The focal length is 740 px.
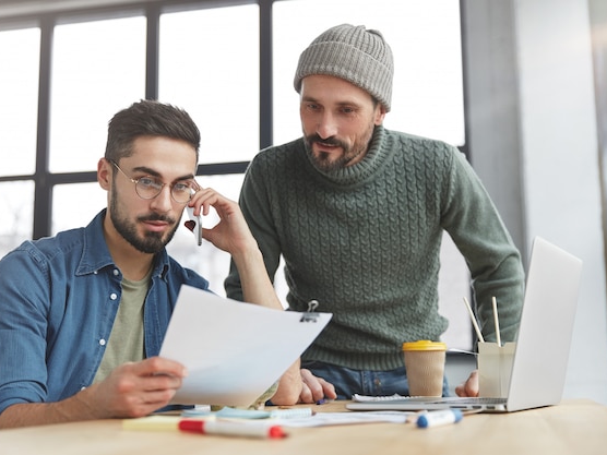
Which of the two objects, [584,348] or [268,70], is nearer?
[584,348]

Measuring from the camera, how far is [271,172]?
6.44 feet

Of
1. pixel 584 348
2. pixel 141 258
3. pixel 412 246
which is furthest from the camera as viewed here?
pixel 584 348

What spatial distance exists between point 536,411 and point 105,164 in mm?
1030

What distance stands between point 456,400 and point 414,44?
9.36 ft

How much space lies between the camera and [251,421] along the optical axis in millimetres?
884

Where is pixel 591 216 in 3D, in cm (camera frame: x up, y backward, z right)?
(5, -334, 128)

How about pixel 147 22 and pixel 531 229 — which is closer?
pixel 531 229

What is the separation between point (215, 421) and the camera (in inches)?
34.3

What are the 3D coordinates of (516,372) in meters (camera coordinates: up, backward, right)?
(-0.23, -1.16, 0.33)

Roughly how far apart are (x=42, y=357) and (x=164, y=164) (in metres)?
0.49

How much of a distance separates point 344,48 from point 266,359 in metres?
1.02

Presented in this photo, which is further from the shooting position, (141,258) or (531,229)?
(531,229)

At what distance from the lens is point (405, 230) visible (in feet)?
6.25

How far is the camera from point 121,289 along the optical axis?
1534 millimetres

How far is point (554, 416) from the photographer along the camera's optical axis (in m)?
1.20

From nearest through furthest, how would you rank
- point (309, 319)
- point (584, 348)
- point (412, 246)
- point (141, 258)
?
1. point (309, 319)
2. point (141, 258)
3. point (412, 246)
4. point (584, 348)

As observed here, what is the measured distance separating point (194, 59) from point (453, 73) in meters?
1.41

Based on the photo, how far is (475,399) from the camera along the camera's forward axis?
1.34 m

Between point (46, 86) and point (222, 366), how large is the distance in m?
3.58

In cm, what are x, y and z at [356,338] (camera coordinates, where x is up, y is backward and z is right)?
(-27, -181, 13)

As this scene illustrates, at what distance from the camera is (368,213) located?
6.26 ft

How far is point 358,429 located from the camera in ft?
3.03
